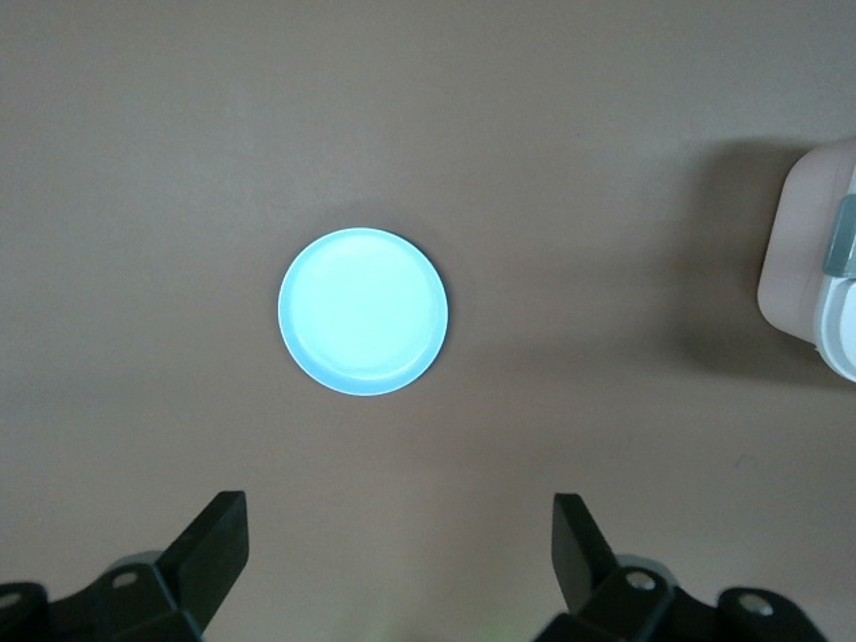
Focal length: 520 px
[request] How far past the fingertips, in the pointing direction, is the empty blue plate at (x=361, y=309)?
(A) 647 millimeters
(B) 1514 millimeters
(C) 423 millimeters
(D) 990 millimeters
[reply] C
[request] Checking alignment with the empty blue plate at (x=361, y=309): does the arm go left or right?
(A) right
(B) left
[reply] B
